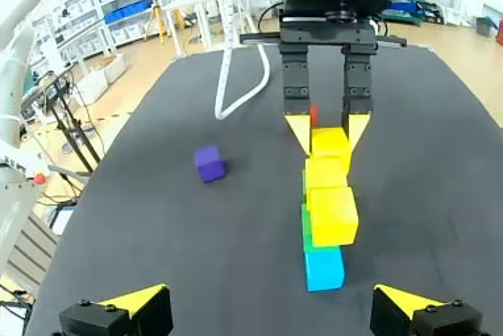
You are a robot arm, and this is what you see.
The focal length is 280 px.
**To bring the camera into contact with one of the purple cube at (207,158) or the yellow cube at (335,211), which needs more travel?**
the purple cube

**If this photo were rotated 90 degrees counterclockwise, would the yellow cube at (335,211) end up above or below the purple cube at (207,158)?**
above

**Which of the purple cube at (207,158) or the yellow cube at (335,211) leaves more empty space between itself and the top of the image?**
the yellow cube

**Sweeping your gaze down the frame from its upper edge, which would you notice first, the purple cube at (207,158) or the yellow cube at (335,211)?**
the purple cube

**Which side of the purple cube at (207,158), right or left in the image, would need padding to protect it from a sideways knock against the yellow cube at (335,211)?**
right

